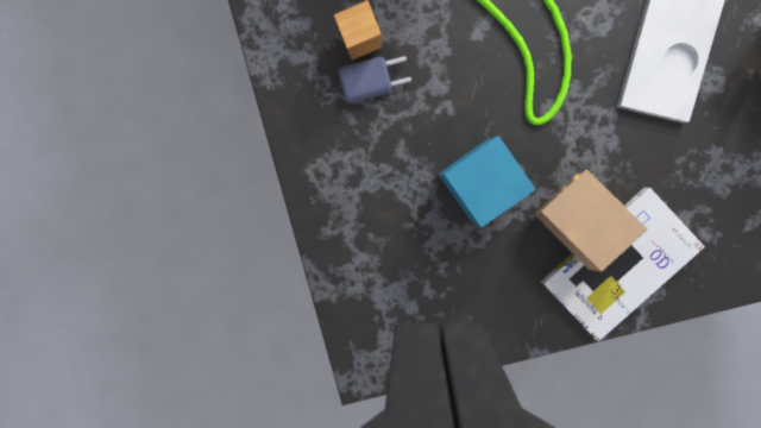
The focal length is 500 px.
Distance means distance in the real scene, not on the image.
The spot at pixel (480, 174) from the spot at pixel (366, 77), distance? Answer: About 0.135m
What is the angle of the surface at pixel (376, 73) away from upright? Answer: About 90°
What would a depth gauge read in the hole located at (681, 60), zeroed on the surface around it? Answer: About 0.006m
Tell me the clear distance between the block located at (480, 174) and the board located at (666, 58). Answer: About 0.114m
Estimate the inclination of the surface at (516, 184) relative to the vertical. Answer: About 90°
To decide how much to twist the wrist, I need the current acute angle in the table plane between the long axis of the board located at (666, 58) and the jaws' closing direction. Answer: About 76°
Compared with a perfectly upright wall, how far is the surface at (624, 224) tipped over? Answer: About 79°
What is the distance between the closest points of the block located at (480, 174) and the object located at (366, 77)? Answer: About 0.083m
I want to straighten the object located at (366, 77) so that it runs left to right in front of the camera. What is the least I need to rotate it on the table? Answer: About 14°
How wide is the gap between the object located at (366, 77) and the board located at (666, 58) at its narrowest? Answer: About 0.190m
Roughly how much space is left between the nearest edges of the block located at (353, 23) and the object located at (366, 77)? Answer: About 0.006m
